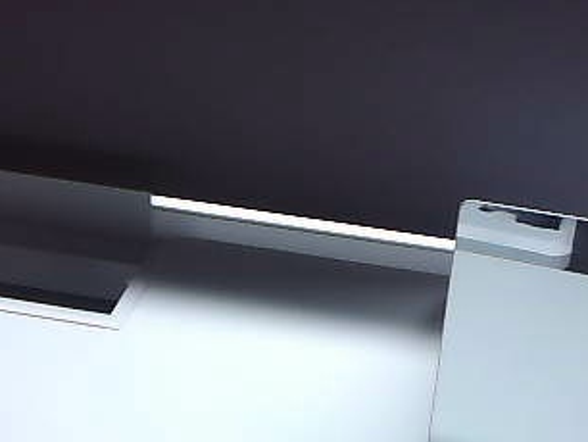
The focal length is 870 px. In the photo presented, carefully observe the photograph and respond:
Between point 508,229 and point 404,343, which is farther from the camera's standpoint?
point 404,343

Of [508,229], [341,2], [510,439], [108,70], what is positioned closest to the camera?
[508,229]

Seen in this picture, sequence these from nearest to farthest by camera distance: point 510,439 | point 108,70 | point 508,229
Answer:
1. point 508,229
2. point 510,439
3. point 108,70

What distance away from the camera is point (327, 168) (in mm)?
759

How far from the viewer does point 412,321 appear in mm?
725

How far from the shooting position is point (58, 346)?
70.9cm

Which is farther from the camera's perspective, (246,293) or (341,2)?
(246,293)

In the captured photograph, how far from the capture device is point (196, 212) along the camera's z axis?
0.85 meters

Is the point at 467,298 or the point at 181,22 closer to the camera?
the point at 467,298

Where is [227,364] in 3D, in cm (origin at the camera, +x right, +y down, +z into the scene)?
(-5.1, 11.2, 69.1)

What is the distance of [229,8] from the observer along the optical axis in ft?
2.26

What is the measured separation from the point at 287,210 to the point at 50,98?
227 mm

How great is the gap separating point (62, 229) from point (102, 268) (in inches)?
2.70

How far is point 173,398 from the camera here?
0.67m

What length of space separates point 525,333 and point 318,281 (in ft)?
0.97

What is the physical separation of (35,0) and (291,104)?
22.0 centimetres

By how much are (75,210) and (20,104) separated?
0.342 feet

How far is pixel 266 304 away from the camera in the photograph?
745mm

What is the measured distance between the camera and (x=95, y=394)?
671 mm

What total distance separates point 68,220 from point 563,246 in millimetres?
496

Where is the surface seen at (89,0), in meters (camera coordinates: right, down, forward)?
(-0.162, -0.175, 0.718)

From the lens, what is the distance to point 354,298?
75.0 cm

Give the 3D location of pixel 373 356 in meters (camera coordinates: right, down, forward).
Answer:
(0.064, 0.109, 0.696)
